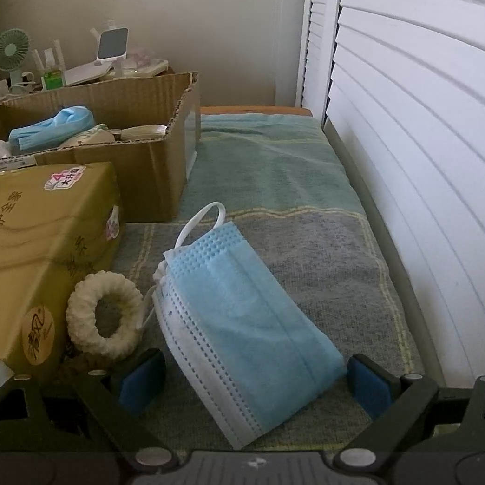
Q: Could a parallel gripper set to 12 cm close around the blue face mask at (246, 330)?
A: Yes.
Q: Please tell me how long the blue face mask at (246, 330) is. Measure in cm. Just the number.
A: 8.5
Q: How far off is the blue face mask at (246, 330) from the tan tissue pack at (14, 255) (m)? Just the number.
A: 0.106
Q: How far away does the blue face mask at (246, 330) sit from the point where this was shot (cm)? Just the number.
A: 13.1
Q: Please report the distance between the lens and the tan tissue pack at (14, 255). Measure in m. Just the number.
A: 0.123
